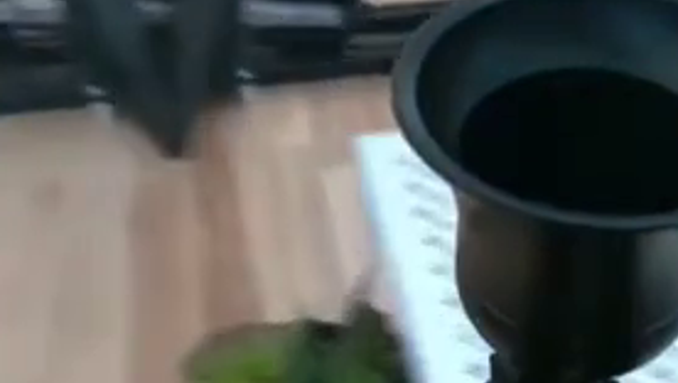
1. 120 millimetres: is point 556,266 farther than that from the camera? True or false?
false
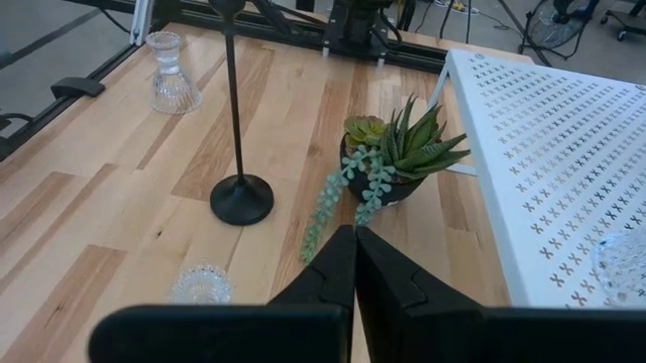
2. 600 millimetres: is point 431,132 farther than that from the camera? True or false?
false
